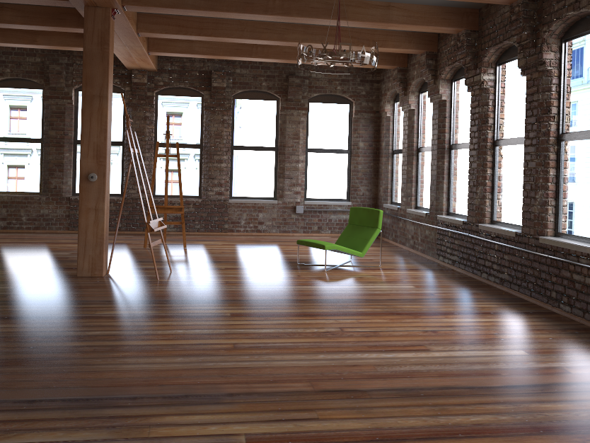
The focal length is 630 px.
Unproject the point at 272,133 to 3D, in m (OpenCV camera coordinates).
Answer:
(-0.46, -1.76, 12.44)

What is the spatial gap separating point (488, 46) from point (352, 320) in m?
3.97

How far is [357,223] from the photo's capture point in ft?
28.9

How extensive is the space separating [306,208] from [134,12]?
17.9ft

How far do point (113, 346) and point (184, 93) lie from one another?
8.31 meters

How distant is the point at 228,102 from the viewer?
12053mm

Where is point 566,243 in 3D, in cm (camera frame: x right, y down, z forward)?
(255, 21, 582)

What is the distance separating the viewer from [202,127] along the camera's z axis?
12.2m

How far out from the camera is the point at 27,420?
3.25 m

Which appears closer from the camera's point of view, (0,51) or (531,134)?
(531,134)

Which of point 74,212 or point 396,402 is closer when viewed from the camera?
point 396,402

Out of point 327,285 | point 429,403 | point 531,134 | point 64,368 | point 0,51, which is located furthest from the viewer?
point 0,51

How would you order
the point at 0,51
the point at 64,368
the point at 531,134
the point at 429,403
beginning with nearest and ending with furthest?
1. the point at 429,403
2. the point at 64,368
3. the point at 531,134
4. the point at 0,51

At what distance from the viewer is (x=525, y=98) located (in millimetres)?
6962

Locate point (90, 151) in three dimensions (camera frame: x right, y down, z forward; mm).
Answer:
(-2323, -797, 7194)

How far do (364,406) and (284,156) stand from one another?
9140 mm

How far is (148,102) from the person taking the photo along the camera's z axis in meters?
11.9

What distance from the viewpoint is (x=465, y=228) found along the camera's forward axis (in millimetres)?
8205

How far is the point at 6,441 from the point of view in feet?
9.90

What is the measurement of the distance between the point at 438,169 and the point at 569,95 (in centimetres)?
325

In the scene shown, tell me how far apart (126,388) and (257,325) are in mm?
1668

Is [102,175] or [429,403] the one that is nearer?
[429,403]

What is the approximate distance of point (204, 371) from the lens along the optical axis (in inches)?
160
